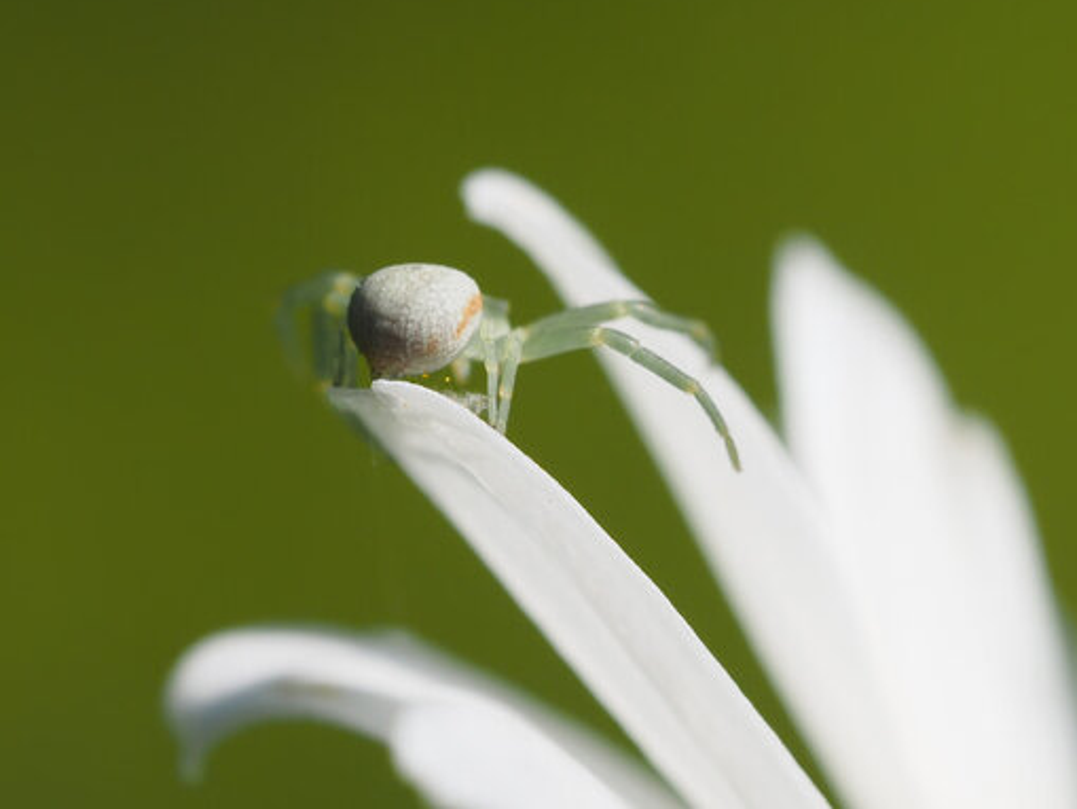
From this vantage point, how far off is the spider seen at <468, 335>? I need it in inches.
Approximately 3.9 inches

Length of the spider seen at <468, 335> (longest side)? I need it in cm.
Approximately 1.3 centimeters

